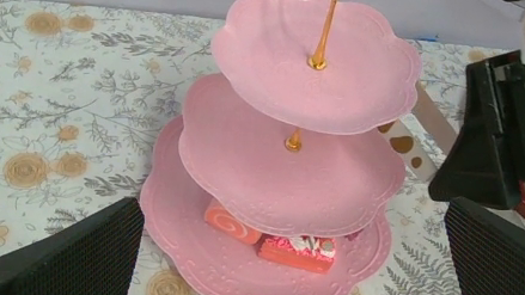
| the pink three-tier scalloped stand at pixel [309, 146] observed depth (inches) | 18.3 |
